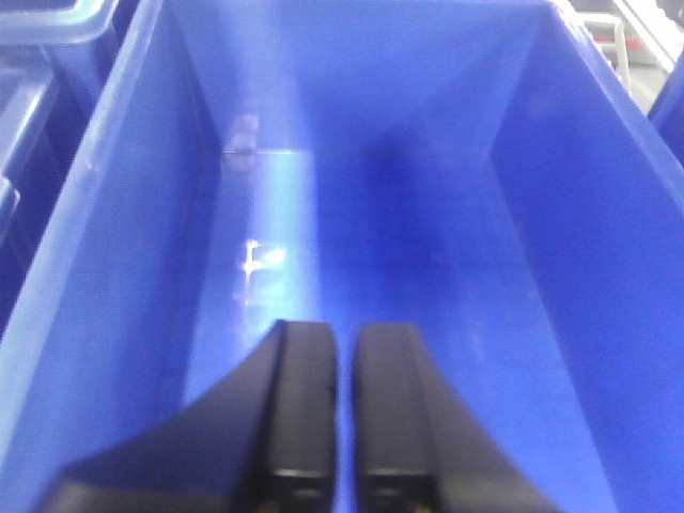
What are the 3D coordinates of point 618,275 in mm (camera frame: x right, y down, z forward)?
(190, 28, 351)

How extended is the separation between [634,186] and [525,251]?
14.9 centimetres

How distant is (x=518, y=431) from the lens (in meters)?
0.373

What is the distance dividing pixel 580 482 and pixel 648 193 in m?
0.193

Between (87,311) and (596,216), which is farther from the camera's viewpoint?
(596,216)

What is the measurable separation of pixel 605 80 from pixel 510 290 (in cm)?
17.9

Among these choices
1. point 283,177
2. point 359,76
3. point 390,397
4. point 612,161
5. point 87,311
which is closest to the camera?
point 390,397

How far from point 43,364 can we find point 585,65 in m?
0.397

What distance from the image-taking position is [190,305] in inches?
16.79

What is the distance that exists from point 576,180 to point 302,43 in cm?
25.6

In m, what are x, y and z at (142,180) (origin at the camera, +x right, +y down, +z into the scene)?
(-0.124, -0.035, 0.354)

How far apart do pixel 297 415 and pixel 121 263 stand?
0.258 metres

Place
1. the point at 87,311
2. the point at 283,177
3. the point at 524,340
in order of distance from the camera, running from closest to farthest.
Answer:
the point at 87,311 → the point at 524,340 → the point at 283,177

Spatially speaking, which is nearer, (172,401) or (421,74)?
(172,401)

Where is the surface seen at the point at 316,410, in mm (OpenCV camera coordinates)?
(-2, 29, 87)

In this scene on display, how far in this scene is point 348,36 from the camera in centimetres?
47.0

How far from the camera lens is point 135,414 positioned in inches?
13.03

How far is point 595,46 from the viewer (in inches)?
16.09

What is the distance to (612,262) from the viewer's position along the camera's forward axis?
35.6cm

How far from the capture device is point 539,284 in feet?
1.481

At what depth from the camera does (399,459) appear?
7.2 centimetres

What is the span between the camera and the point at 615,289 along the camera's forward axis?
353mm

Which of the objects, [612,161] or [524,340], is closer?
[612,161]
